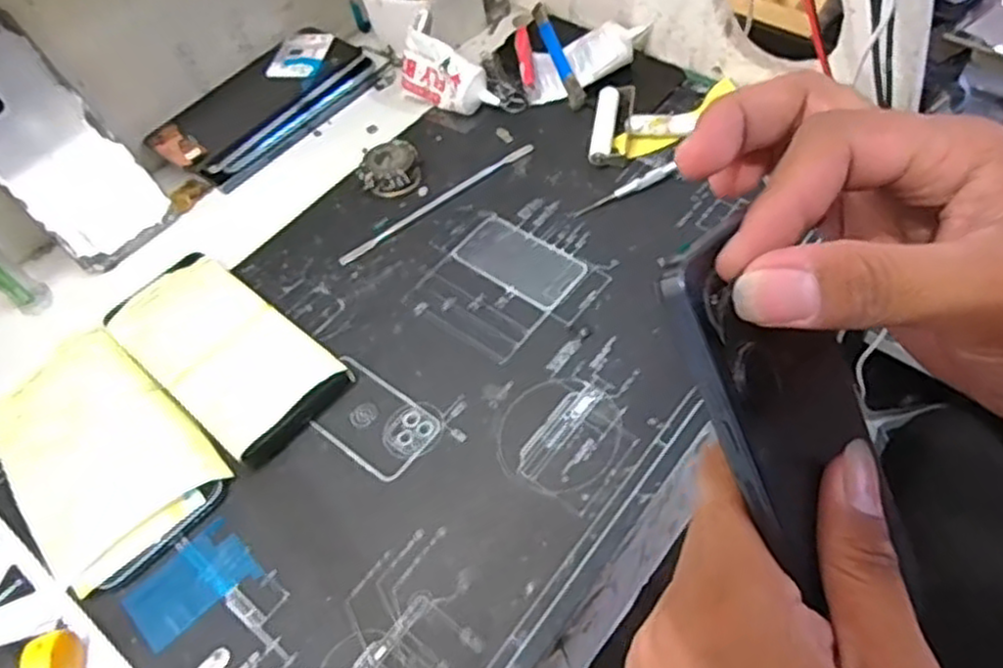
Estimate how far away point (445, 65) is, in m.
0.568
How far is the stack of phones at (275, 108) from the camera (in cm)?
60.6
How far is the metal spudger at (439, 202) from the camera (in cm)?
54.7
